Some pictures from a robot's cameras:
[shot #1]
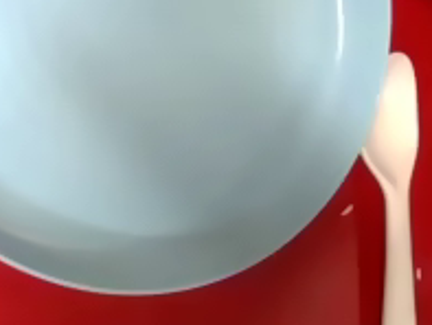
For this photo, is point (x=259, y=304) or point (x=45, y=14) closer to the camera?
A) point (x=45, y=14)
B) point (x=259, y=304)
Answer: A)
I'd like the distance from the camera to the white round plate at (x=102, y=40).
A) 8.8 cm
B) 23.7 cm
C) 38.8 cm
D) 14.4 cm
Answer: B)
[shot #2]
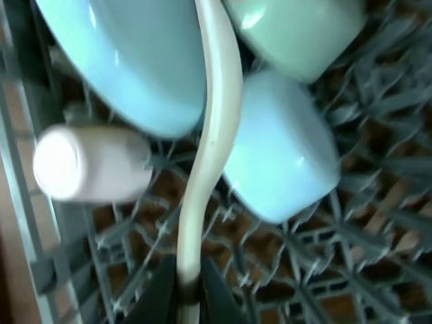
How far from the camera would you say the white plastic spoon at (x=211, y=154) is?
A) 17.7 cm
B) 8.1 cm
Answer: B)
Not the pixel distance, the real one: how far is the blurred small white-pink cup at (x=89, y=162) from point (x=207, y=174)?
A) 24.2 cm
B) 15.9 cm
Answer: B)
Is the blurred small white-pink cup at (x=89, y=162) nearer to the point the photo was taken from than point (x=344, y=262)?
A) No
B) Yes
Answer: B)
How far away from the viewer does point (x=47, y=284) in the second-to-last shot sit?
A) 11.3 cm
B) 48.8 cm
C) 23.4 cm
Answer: C)
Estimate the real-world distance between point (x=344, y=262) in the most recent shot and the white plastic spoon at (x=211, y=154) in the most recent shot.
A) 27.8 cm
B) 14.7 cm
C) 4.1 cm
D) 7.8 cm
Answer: A)
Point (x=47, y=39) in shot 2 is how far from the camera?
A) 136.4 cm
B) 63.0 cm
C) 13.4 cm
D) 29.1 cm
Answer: D)
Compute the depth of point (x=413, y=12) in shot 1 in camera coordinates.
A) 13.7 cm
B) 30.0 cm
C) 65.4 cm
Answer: B)
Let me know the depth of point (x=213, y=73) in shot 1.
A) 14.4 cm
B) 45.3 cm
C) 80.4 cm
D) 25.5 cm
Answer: D)
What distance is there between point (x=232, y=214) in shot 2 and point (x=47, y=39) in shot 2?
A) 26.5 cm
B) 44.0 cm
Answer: A)
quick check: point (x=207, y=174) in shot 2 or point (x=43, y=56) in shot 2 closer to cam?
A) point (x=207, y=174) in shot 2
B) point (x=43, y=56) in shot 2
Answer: A)
